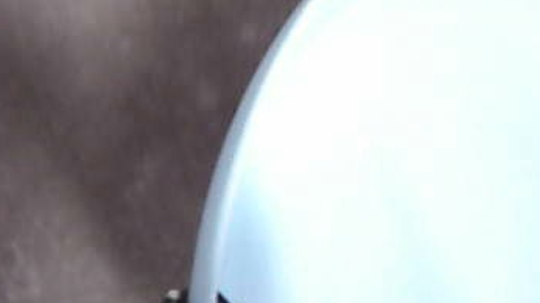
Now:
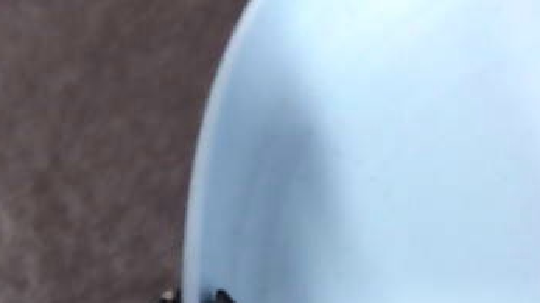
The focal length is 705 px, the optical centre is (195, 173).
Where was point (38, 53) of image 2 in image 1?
[36, 166]
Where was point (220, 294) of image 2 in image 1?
on the gripper
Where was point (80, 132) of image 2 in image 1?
[56, 207]
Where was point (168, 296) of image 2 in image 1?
on the gripper
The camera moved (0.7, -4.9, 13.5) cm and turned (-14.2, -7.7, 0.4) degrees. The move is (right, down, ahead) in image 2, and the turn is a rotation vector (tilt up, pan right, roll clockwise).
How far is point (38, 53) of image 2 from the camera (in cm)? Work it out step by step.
In image 1: (36, 166)
Lens distortion: small
Without the rotation = (36, 166) rotated by (14.2, 7.7, -0.4) degrees = (129, -10)
Disparity in x = 129 - 38 = 91 px
Pixels from centre = 129 - 195 = -66 px
Depth = (focal length × move right - pixels from centre × move ahead) / disparity = (705 × 0.7 - (-66) × 13.5) / 91 = (493.5 - (-891)) / 91 = 1384.5 / 91 = 15.2 cm
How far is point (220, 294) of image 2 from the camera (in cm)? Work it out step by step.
In image 1: it moves with the camera, so can't triangulate
Depth ≈ 13.0 cm
